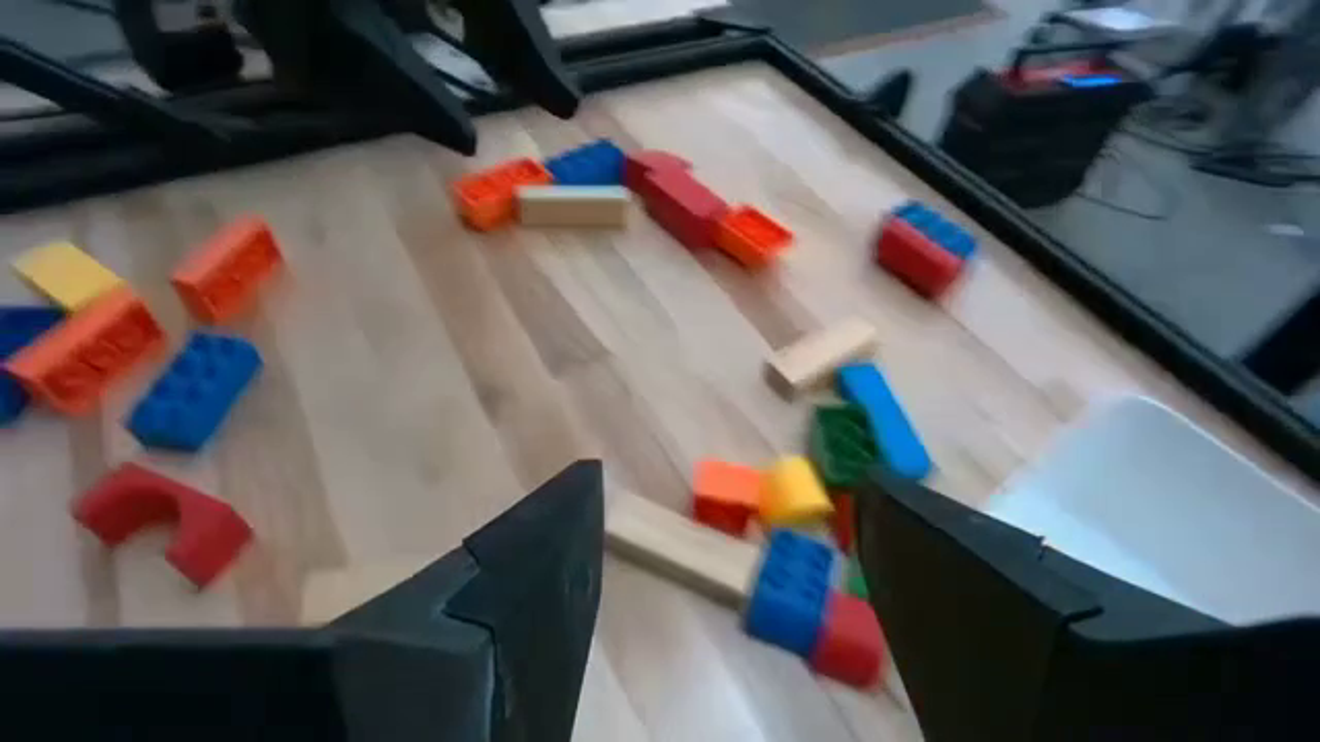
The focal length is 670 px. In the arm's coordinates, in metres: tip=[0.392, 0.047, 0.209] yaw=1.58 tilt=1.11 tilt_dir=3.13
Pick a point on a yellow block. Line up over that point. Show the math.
Yellow block: pixel (62, 271)
Spot straight below the gripper: below the image
Error right in the image ≈ -0.347 m
Error up in the image ≈ 0.236 m
Image right, in the arm's axes = (cos(yaw), sin(yaw)) = (cos(1.58), sin(1.58)) = (-0.009, 1.000)
Image up, in the arm's axes = (-sin(yaw), cos(yaw)) = (-1.000, -0.009)
Move = error right · image right + error up · image up = -0.347 · (-0.009, 1.000) + 0.236 · (-1.000, -0.009) = (-0.233, -0.349) m
Goal = tip + move = (0.392, 0.047) + (-0.233, -0.349) = (0.159, -0.302) m
Length of the move = √((-0.233)² + (-0.349)²) = 0.420 m
Lined up to begin with (within 0.02 m)? 0.420 ≥ 0.02, so no
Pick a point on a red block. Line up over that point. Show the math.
Red block: pixel (135, 501)
Spot straight below the gripper: below the image
Error right in the image ≈ -0.246 m
Error up in the image ≈ 0.101 m
Image right, in the arm's axes = (cos(yaw), sin(yaw)) = (cos(1.58), sin(1.58)) = (-0.009, 1.000)
Image up, in the arm's axes = (-sin(yaw), cos(yaw)) = (-1.000, -0.009)
Move = error right · image right + error up · image up = -0.246 · (-0.009, 1.000) + 0.101 · (-1.000, -0.009) = (-0.099, -0.247) m
Goal = tip + move = (0.392, 0.047) + (-0.099, -0.247) = (0.293, -0.200) m
Length of the move = √((-0.099)² + (-0.247)²) = 0.266 m
Lined up to begin with (within 0.02 m)? 0.266 ≥ 0.02, so no
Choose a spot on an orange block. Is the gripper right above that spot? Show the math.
Orange block: pixel (79, 357)
Spot straight below the gripper: below the image
Error right in the image ≈ -0.311 m
Error up in the image ≈ 0.181 m
Image right, in the arm's axes = (cos(yaw), sin(yaw)) = (cos(1.58), sin(1.58)) = (-0.009, 1.000)
Image up, in the arm's axes = (-sin(yaw), cos(yaw)) = (-1.000, -0.009)
Move = error right · image right + error up · image up = -0.311 · (-0.009, 1.000) + 0.181 · (-1.000, -0.009) = (-0.178, -0.313) m
Goal = tip + move = (0.392, 0.047) + (-0.178, -0.313) = (0.214, -0.266) m
Length of the move = √((-0.178)² + (-0.313)²) = 0.360 m
Lined up (within 0.02 m)? 0.360 ≥ 0.02, so no
